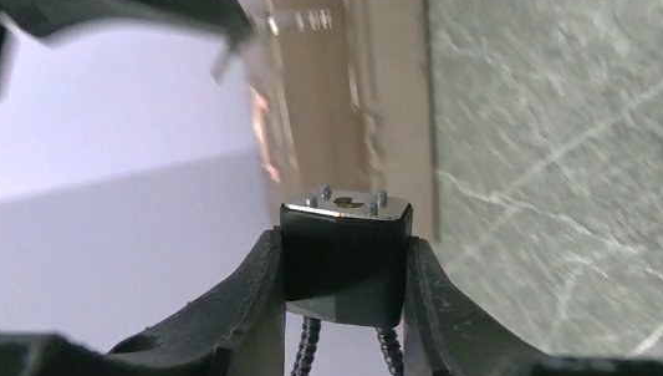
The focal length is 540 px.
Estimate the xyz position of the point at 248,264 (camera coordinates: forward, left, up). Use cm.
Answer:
(11.5, 1.7, -1.6)

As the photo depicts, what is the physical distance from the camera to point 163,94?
0.874 metres

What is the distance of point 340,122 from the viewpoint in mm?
696

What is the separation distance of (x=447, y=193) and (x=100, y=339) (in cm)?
53.2

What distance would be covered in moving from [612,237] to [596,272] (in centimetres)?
4.8

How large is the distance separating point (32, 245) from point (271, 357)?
913mm

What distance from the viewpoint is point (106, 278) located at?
84.8 centimetres

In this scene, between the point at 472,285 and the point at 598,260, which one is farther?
the point at 472,285

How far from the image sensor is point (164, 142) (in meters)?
0.946

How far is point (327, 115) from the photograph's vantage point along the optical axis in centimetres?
68.6

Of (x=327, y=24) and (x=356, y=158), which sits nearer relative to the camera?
(x=327, y=24)

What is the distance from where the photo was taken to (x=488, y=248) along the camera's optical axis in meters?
0.684

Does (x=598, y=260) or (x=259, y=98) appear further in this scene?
(x=259, y=98)

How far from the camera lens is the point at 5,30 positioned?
0.998 feet

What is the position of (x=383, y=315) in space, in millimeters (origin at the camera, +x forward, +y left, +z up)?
(141, -14, -34)

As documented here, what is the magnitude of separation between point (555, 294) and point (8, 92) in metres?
0.772

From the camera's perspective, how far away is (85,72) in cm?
80.5

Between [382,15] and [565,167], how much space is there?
0.965ft

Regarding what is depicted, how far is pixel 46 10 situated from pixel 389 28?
46.6cm

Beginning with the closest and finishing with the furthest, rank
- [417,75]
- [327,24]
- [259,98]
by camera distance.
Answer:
[327,24], [417,75], [259,98]

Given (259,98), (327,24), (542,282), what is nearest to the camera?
(542,282)

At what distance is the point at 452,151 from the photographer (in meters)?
0.715

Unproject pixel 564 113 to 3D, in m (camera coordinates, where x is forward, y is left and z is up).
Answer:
(0.499, -0.225, 0.071)
